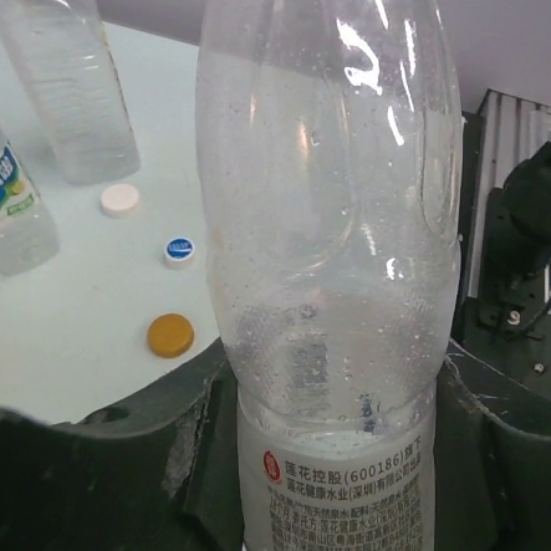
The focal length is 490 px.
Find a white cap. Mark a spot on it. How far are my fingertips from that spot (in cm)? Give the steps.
Where the fingertips would meet: pixel (338, 326), depth ≈ 14.9 cm
White cap: pixel (121, 197), depth ≈ 51.7 cm
Forward = object depth - fingertip depth = 51.7 - 14.9 = 36.8 cm
Right of the fingertips ≈ -23.7 cm
Down from the fingertips ≈ -9.4 cm
Total distance = √(forward² + right² + down²) = √(36.8² + (-23.7)² + (-9.4)²) = 44.8 cm
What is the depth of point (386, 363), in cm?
9.7
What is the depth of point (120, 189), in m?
0.522
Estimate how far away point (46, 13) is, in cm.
40.2
